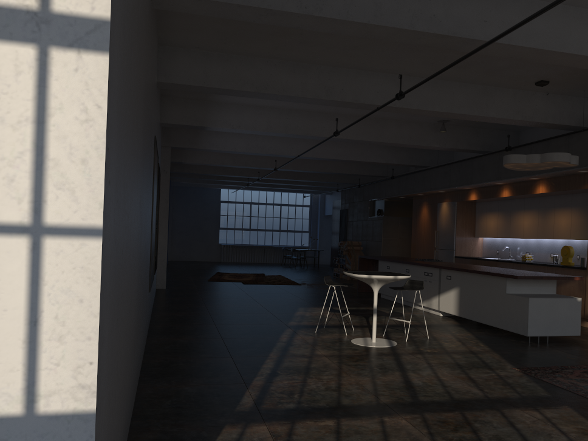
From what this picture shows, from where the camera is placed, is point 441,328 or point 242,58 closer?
point 242,58

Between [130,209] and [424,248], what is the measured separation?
509 inches

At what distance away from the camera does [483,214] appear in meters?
13.4

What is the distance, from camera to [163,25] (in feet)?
22.4

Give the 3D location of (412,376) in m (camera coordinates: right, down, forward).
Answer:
(1.23, 1.62, 5.49)

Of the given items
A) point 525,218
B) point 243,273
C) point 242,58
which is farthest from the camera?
point 243,273

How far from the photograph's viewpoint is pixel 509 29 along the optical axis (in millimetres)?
4820

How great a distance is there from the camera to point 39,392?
5.87ft

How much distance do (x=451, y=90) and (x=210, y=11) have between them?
4.78m

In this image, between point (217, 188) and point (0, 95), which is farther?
point (217, 188)

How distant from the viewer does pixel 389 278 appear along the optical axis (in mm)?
6913

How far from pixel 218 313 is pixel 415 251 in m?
7.99

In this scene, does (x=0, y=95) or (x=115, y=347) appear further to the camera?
(x=115, y=347)

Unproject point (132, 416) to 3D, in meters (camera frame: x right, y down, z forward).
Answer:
(-1.22, 1.49, 4.09)

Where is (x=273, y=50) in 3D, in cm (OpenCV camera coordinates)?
(-28, -235, 754)

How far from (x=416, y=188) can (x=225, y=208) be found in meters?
13.7

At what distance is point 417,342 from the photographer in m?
7.32

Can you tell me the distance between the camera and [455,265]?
33.0 feet

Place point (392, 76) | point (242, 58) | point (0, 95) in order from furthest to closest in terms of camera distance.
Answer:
1. point (392, 76)
2. point (242, 58)
3. point (0, 95)

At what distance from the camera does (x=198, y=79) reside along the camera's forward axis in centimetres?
765

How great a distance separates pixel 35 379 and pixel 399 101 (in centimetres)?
740

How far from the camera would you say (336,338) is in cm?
750

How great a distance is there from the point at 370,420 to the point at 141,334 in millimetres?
2451
